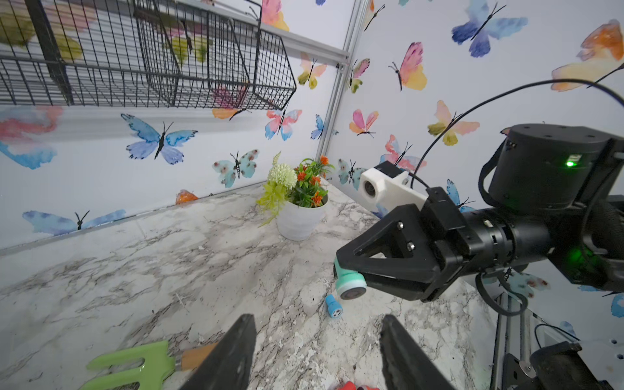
With this view, which vertical direction should the gripper go to line up with the green hand rake?
down
Given the teal stamp at (349, 281) and the small blue stamp at (332, 306), which one is farther from the end-effector's fingertips?
the small blue stamp
Moving the teal stamp at (349, 281) toward the green hand rake: is that a move to the left or to the right in this view?
left
So to get the green hand rake to the teal stamp at (349, 281), are we moving it closer to the camera or farther from the camera?
closer
